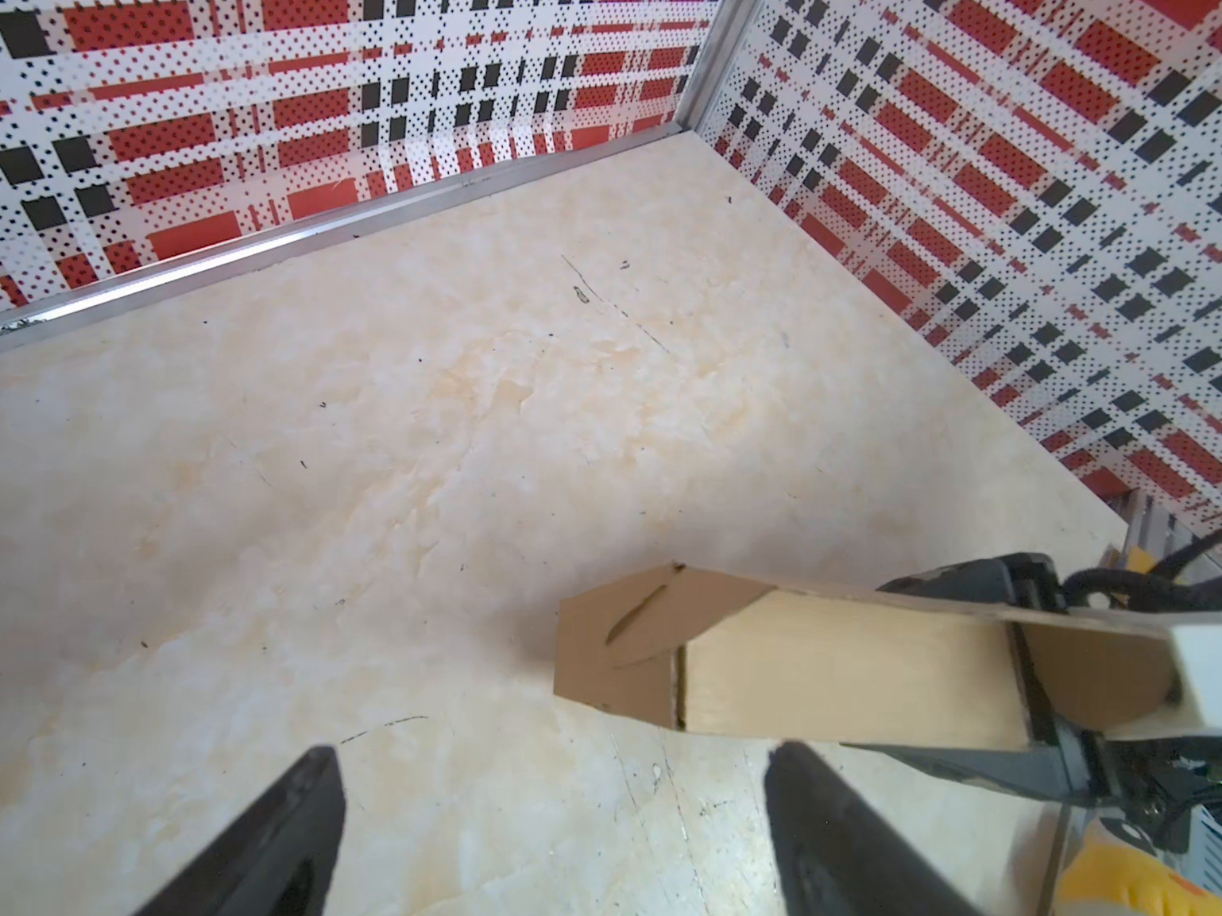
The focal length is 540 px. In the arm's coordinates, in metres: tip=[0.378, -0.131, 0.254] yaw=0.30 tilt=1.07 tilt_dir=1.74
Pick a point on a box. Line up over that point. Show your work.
Box: pixel (692, 650)
Where the gripper would land: (446, 830)
Offset right in the image ~ 0.059 m
Offset up in the image ~ 0.039 m
Image right, in the arm's axes = (cos(yaw), sin(yaw)) = (cos(0.30), sin(0.30)) = (0.955, 0.296)
Image up, in the arm's axes = (-sin(yaw), cos(yaw)) = (-0.296, 0.955)
Move = offset right * image right + offset up * image up = 0.059 * (0.955, 0.296) + 0.039 * (-0.296, 0.955) = (0.045, 0.055) m
Target = tip + move = (0.378, -0.131) + (0.045, 0.055) = (0.423, -0.076) m
Distance to move = sqrt(0.045**2 + 0.055**2) = 0.071 m
Already lined up (within 0.02 m)? 0.071 >= 0.02, so no
